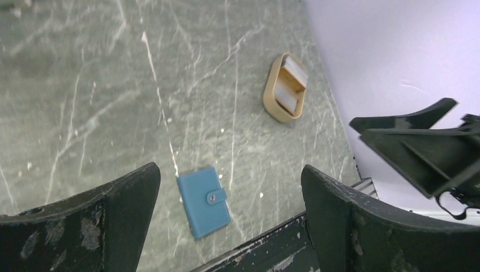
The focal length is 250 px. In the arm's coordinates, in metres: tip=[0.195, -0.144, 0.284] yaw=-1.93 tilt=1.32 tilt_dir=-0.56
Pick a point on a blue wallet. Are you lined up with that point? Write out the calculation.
Blue wallet: pixel (204, 195)
Spot straight below the gripper: (120, 202)
Gap right in the picture ≈ 0.128 m
Gap up in the picture ≈ 0.020 m
Picture right, in the arm's axes = (cos(yaw), sin(yaw)) = (cos(-1.93), sin(-1.93)) = (-0.352, -0.936)
Picture up, in the arm's axes = (-sin(yaw), cos(yaw)) = (0.936, -0.352)
Move = gap right × picture right + gap up × picture up = 0.128 × (-0.352, -0.936) + 0.020 × (0.936, -0.352) = (-0.026, -0.127) m
Goal = tip + move = (0.195, -0.144) + (-0.026, -0.127) = (0.169, -0.271) m
Distance to move = √((-0.026)² + (-0.127)²) = 0.130 m
Lined up (within 0.02 m)? 0.130 ≥ 0.02, so no
